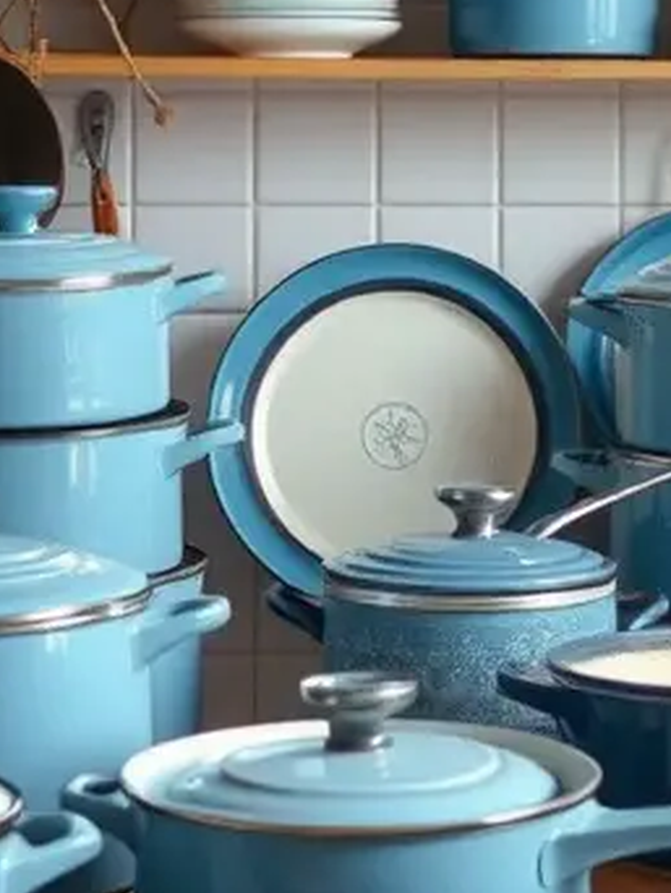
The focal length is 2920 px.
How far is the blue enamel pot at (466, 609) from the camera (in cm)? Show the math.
Opposite edges: (271, 607), (620, 607)
Physical size ~ 21.1 cm
Apparent size = 620 - 271 = 349 px
Distance from the camera = focal length * physical size / apparent size = 2920 * 21.1 / 349 = 176.5 cm
